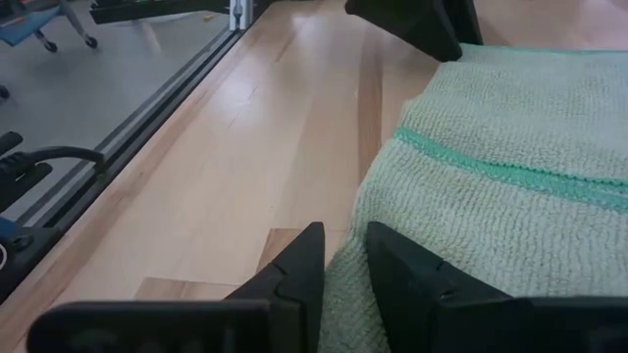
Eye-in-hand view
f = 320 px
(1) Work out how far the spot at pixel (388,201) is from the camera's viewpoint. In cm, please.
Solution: 11.7 cm
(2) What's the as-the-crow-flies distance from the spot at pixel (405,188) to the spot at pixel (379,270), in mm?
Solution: 39 mm
